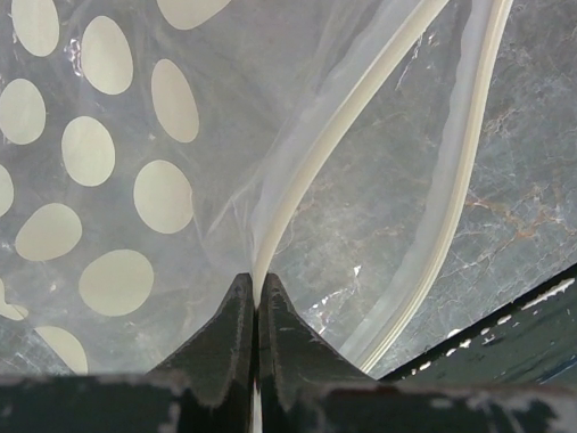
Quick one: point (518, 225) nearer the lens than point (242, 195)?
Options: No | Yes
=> No
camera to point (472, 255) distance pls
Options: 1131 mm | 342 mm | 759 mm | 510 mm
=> 342 mm
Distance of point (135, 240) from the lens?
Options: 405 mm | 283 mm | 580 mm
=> 283 mm
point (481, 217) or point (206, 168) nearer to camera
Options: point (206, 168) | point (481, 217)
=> point (206, 168)
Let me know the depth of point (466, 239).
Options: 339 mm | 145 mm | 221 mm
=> 339 mm
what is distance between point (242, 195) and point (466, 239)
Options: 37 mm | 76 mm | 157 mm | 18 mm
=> 157 mm
